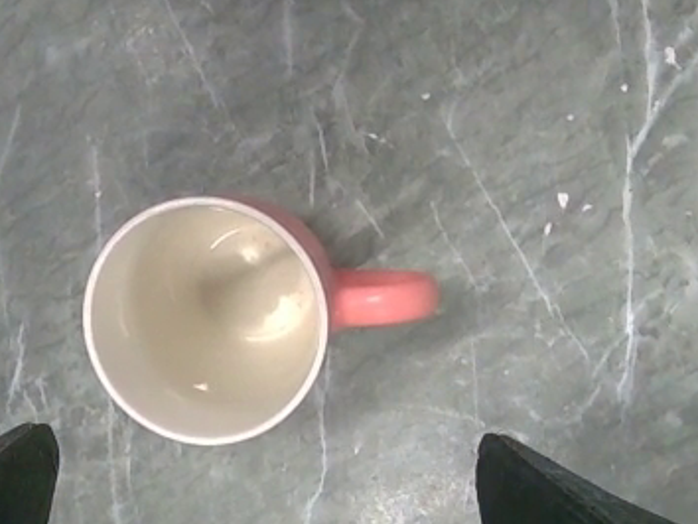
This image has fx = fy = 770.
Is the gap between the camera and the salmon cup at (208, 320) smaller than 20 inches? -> Yes.
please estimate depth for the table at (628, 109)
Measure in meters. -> 0.332
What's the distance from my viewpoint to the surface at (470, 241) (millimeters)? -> 342
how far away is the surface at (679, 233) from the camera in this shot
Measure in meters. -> 0.335
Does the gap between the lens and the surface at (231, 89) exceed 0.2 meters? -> Yes.
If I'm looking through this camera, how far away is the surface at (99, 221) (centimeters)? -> 35.1
